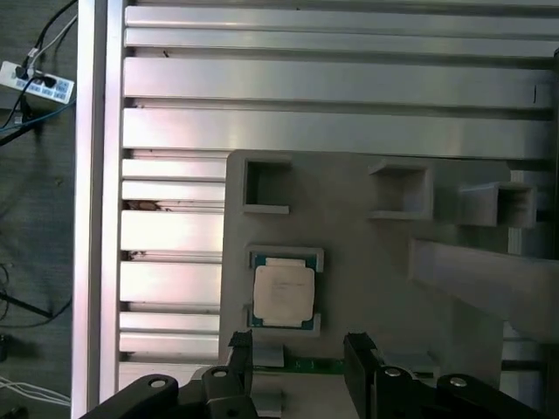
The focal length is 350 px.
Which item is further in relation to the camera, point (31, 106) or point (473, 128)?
point (31, 106)

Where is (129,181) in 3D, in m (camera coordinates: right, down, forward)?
(-0.116, -0.025, 0.266)

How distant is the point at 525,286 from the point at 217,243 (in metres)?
0.196

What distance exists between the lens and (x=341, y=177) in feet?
0.853

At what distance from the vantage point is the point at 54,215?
1.064 meters

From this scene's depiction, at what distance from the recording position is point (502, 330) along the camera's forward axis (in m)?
0.263

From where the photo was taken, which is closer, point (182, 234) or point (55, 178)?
point (182, 234)

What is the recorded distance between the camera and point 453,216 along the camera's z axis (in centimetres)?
26.1

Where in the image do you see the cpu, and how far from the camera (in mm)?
(284, 294), 246 mm

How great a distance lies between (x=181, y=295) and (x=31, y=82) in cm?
112.2

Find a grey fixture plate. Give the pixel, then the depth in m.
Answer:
(350, 236), 0.260 m

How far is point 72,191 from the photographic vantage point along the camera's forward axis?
3.487 ft

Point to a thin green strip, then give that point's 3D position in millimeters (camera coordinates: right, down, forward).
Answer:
[306, 364], at (20, 111, 253)

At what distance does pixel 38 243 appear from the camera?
106.6 cm

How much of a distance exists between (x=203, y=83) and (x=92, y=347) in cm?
22.3

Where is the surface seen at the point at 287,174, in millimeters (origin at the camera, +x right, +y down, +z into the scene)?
(6, -30, 260)

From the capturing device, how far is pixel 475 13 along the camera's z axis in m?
0.266

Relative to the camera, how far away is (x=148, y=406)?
0.094m

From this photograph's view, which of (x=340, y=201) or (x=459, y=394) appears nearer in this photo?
(x=459, y=394)

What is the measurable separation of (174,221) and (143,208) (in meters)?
0.028
